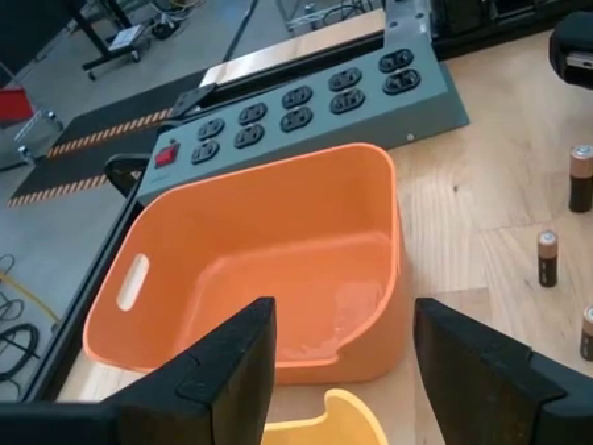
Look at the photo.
From the fingertips, the nearer of the yellow bin at (332,443) and the dark battery at (584,153) is the yellow bin.
The side-to-side move that centers the gripper on the orange bin at (280,229) is 0.039 m left.
